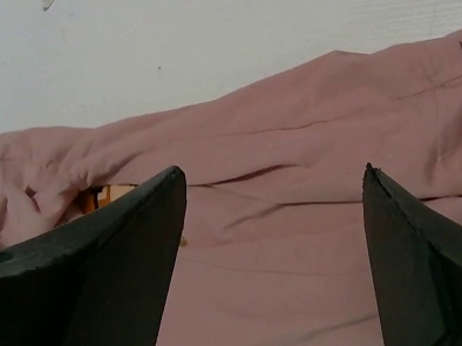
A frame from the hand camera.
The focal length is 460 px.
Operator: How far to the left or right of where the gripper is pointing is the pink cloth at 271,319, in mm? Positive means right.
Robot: -10
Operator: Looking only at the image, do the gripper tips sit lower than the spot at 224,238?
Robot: no
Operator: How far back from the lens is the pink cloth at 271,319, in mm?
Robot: 329
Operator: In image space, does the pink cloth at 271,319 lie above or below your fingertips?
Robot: below
